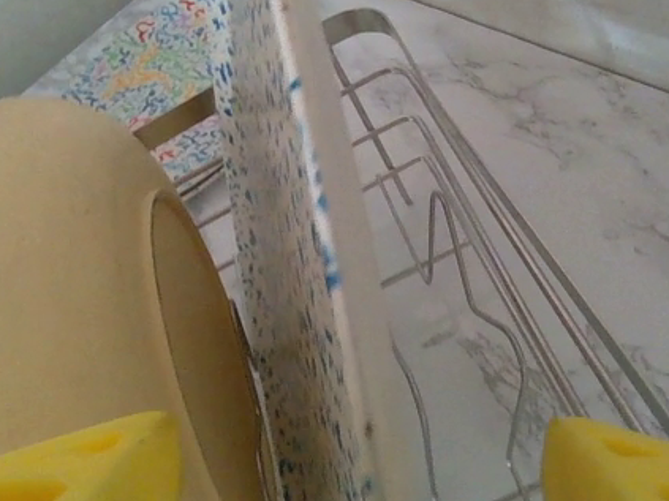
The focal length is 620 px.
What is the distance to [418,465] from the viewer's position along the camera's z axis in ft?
0.886

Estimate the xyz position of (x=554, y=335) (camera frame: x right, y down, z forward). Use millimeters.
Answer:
(96, 37, 272)

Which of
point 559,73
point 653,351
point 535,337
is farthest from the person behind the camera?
point 559,73

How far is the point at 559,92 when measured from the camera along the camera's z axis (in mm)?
340

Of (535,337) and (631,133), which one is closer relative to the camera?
(535,337)

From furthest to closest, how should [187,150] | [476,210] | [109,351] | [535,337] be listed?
[187,150] → [476,210] → [535,337] → [109,351]

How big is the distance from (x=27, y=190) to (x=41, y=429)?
5.5 cm

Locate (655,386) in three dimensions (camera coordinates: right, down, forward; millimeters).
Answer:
(127, 54, 244)

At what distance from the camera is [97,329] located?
0.136 meters

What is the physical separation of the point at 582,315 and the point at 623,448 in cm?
20.4

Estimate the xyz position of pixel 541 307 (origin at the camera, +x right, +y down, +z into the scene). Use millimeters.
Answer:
(94, 26, 281)

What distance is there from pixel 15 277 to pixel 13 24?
0.659 meters

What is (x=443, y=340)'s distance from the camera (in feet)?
0.964

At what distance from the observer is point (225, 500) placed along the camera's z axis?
6.09 inches

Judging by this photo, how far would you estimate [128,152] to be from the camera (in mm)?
189

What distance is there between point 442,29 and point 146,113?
23.7 cm

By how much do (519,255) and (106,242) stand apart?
8.12 inches

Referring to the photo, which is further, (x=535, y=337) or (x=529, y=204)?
(x=529, y=204)

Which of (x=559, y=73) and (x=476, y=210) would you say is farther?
(x=559, y=73)

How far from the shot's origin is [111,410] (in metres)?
0.131

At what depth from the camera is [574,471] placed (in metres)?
0.082

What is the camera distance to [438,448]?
10.61 inches

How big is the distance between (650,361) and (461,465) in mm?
88
